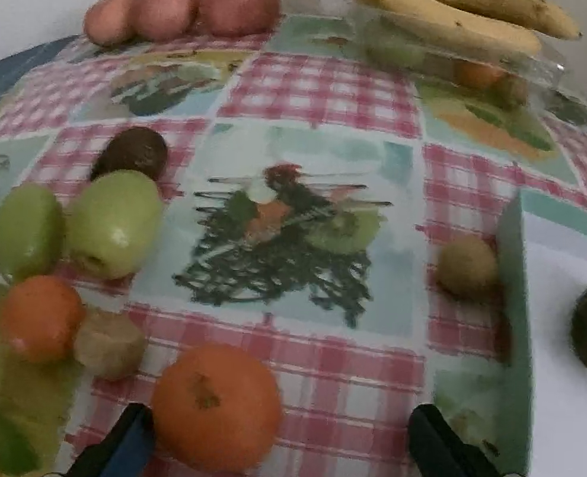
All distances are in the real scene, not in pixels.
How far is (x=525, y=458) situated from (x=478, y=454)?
25 millimetres

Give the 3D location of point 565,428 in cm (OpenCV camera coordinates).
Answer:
(11.3, 6.9, 10.2)

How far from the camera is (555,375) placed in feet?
0.38

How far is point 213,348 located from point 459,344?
9.5 cm

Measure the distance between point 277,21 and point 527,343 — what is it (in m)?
0.39

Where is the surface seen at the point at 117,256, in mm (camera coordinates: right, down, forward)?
(-67, 5, 129)

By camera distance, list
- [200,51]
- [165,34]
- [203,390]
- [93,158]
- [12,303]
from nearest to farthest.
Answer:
[203,390]
[12,303]
[93,158]
[200,51]
[165,34]

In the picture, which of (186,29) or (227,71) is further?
(186,29)

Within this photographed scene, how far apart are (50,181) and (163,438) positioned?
0.18 metres

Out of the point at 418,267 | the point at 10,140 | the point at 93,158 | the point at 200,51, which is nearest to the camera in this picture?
the point at 418,267

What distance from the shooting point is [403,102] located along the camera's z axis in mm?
230

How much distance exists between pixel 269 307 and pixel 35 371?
0.11 metres

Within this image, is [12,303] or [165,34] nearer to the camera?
[12,303]

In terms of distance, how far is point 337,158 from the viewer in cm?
19.2

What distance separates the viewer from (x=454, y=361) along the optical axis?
126 mm

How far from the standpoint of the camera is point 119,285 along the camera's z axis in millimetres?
146

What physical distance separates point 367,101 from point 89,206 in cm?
17.9

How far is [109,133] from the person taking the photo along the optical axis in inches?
8.55

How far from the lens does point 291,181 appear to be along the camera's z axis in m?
0.18

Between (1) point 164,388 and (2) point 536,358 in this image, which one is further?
(2) point 536,358

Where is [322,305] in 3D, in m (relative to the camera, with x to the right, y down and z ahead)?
(0.011, 0.026, 0.140)

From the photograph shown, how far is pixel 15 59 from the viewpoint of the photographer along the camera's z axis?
40.8cm

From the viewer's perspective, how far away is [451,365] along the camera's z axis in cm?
12.4
